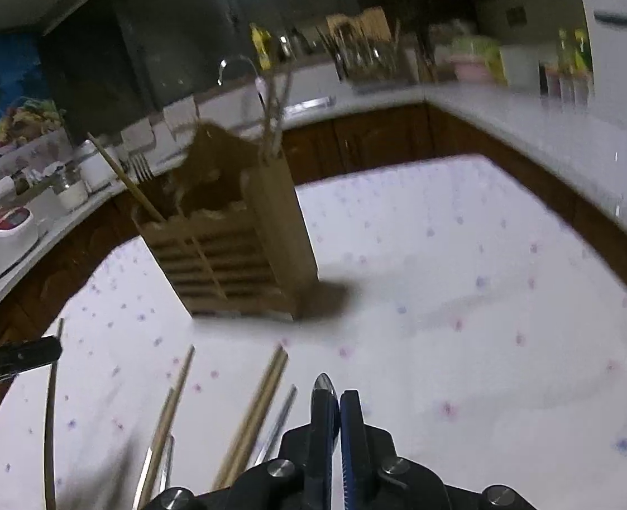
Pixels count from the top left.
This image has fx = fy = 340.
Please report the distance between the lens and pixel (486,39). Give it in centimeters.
121 cm.

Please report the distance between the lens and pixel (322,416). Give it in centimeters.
10 cm.

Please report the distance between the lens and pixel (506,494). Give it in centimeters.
5 cm.

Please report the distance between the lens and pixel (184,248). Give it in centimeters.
30 cm.

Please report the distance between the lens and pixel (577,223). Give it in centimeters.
35 cm.

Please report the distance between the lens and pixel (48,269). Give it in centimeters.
101 cm.

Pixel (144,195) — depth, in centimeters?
30 cm.

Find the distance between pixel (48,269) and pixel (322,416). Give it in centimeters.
135 cm.

